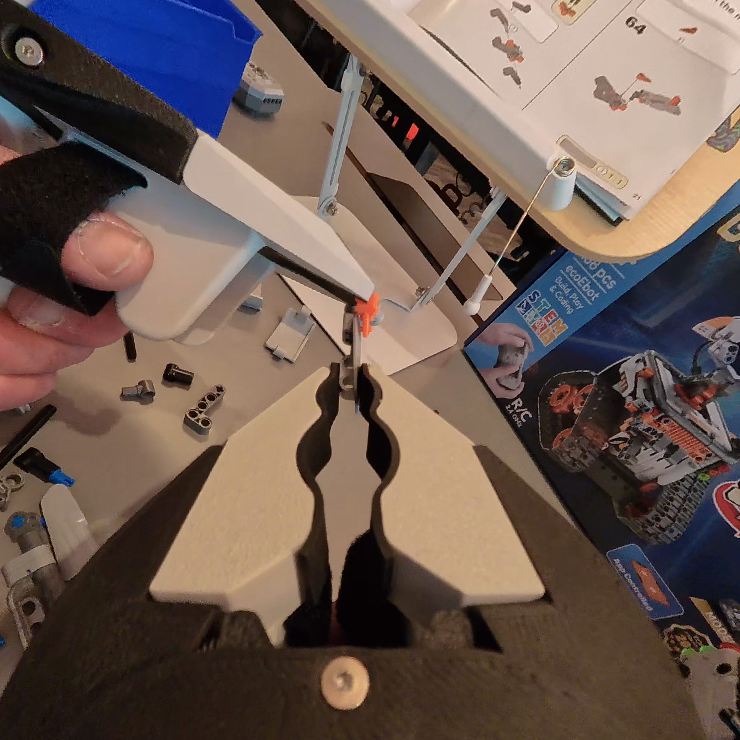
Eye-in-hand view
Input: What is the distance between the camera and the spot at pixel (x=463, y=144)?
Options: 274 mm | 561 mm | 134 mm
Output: 274 mm
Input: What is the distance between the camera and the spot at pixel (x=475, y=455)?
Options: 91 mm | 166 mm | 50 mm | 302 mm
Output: 91 mm
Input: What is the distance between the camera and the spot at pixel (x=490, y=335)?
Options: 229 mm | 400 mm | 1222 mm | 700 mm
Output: 400 mm
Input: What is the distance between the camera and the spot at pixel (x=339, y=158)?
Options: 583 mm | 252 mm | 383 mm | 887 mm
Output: 383 mm
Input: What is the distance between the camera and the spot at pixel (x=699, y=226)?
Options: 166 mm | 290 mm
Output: 290 mm
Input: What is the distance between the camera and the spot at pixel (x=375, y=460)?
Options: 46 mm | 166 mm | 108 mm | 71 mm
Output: 108 mm
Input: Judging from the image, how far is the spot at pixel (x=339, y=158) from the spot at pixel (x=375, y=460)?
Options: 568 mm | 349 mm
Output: 349 mm
